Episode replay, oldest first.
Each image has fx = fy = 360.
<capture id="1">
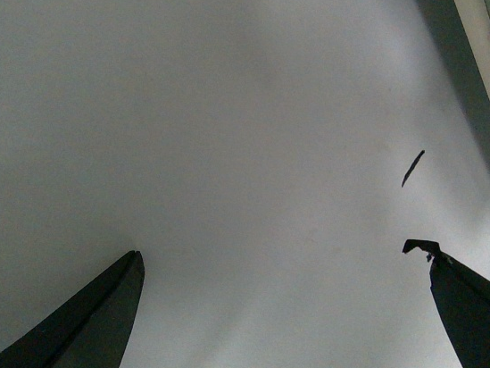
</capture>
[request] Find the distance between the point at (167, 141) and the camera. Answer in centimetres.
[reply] 9.9 cm.
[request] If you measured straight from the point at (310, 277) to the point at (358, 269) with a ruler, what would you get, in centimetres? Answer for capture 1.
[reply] 3.2 cm.
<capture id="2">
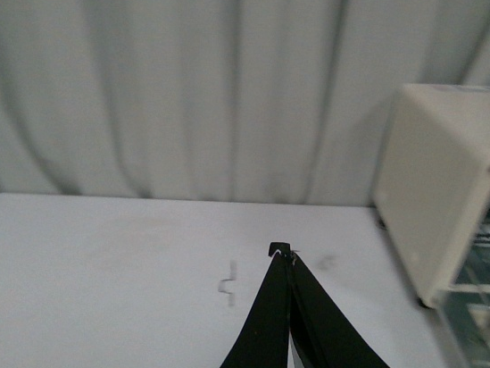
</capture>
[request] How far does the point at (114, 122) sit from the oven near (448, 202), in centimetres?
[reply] 41.9 cm.
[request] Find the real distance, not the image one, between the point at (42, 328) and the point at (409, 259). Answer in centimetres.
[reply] 40.4 cm.
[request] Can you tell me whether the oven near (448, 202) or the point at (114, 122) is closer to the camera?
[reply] The oven near (448, 202).
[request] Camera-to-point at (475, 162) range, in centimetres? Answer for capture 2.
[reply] 29.1 cm.
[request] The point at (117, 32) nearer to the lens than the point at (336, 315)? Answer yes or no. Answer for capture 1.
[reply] Yes.
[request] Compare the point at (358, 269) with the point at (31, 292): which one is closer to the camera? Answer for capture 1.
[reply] The point at (31, 292).
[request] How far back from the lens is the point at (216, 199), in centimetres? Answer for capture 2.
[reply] 56.0 cm.
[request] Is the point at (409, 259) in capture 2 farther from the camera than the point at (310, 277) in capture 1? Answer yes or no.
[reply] Yes.
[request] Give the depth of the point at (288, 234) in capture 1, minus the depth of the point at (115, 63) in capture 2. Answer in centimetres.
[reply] -31.8 cm.
